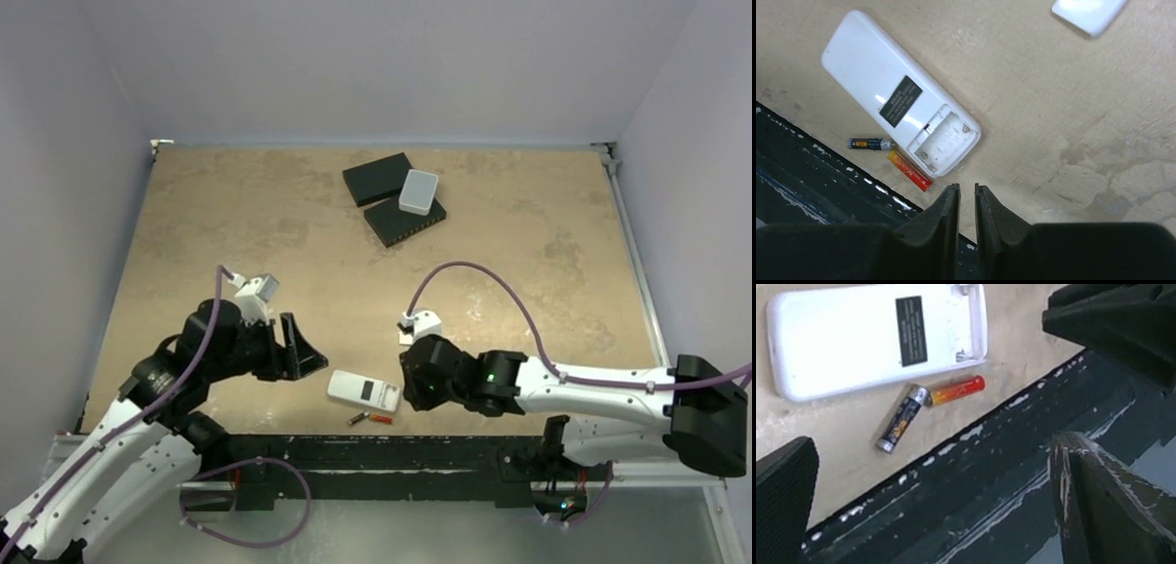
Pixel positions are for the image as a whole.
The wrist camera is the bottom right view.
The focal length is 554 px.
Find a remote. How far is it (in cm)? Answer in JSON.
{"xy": [841, 340], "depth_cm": 27.4}
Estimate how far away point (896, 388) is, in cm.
31.9
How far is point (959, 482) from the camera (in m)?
0.351
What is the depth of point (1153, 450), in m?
0.493
